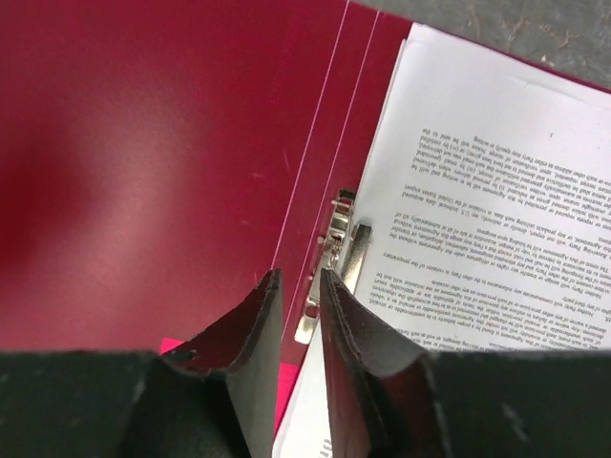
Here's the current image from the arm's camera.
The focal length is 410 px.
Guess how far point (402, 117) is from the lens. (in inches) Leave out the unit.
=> 9.7
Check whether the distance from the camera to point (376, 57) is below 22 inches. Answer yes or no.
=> yes
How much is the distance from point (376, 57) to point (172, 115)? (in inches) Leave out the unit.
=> 4.9
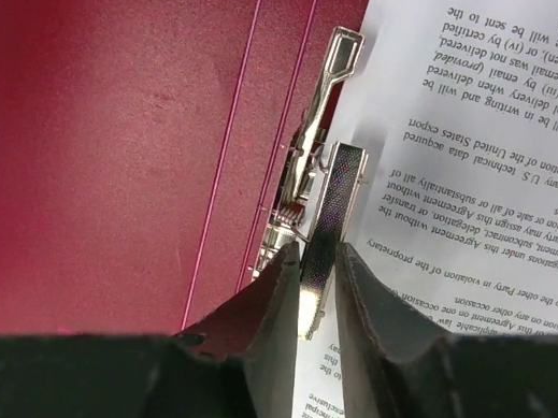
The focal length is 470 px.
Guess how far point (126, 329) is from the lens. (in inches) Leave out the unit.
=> 8.1
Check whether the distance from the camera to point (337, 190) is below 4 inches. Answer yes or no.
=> no
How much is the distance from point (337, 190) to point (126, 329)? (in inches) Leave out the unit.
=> 4.7
